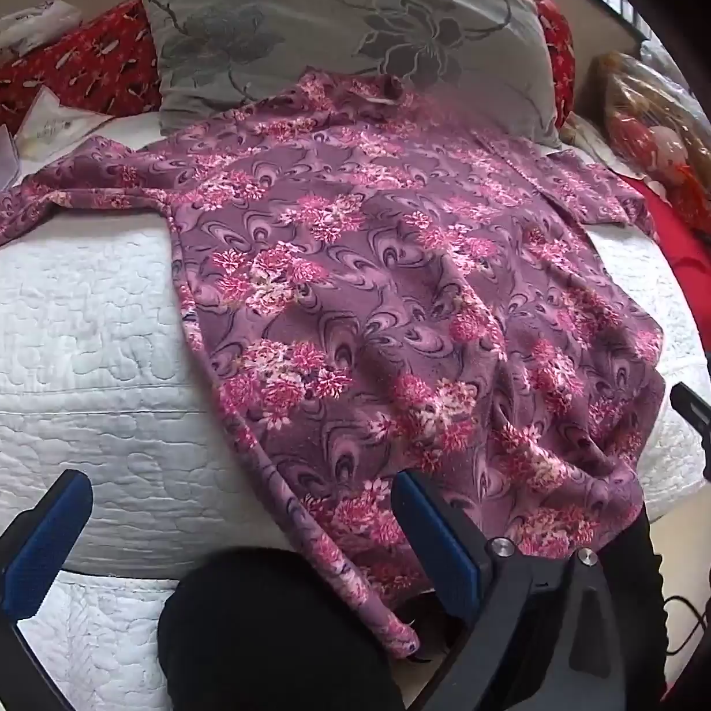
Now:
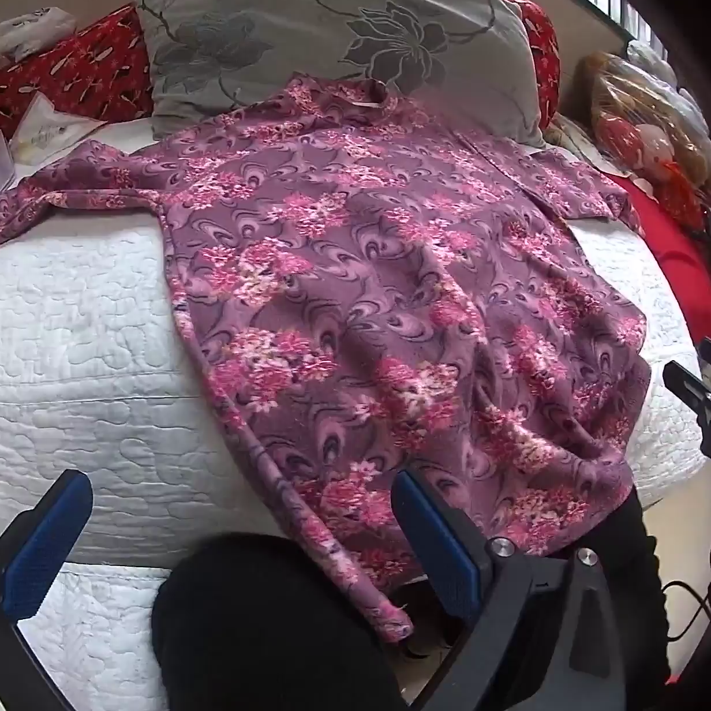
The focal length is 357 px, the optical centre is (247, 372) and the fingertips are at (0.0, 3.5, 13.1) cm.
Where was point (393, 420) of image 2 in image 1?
[409, 439]
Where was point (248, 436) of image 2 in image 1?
[259, 455]
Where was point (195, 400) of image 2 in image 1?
[204, 415]
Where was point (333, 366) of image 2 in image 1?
[348, 381]
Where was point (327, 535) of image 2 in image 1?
[337, 555]
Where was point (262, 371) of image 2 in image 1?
[274, 387]
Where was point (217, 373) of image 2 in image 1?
[227, 388]
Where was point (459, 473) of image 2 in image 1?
[473, 494]
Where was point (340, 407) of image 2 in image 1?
[355, 425]
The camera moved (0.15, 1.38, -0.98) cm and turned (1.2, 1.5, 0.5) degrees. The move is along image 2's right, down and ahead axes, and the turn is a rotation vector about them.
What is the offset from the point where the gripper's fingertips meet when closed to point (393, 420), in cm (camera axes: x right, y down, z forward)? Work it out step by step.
Same point in image 1: (409, 439)
Lens distortion: too large to triangulate
Depth by eye ≈ 18.6 cm
Right of the camera ≈ 8.2 cm
Down from the camera ≈ 2.7 cm
From the fingertips = (right, down, depth) − fingertips = (8.2, 2.7, 18.6) − (0.0, 3.5, 13.1) = (8.2, -0.8, 5.5) cm
Between the fingers? no
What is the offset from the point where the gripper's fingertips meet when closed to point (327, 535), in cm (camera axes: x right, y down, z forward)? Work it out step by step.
Same point in image 1: (337, 555)
Lens distortion: too large to triangulate
Depth by eye ≈ 16.2 cm
Right of the camera ≈ 4.0 cm
Down from the camera ≈ 8.2 cm
From the fingertips = (right, down, depth) − fingertips = (4.0, 8.2, 16.2) − (0.0, 3.5, 13.1) = (4.0, 4.7, 3.1) cm
Between the fingers? no
